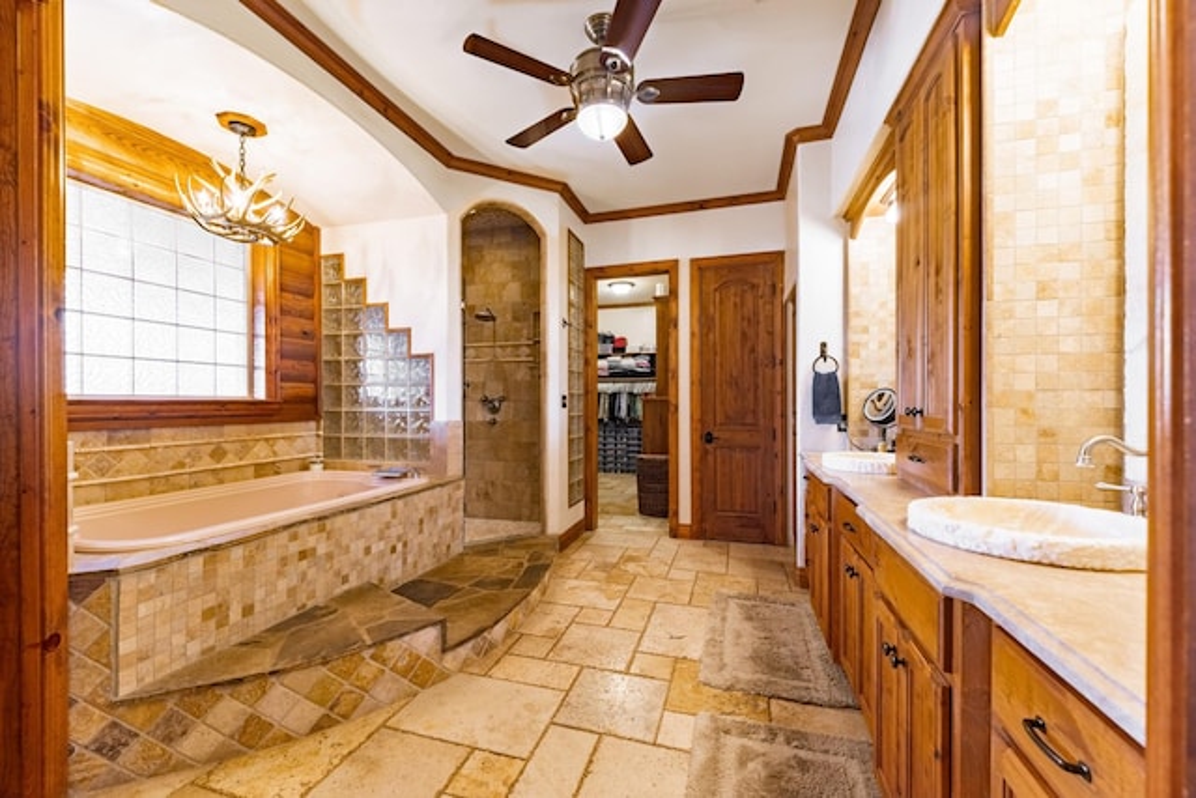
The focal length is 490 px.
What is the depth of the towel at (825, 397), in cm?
285.0
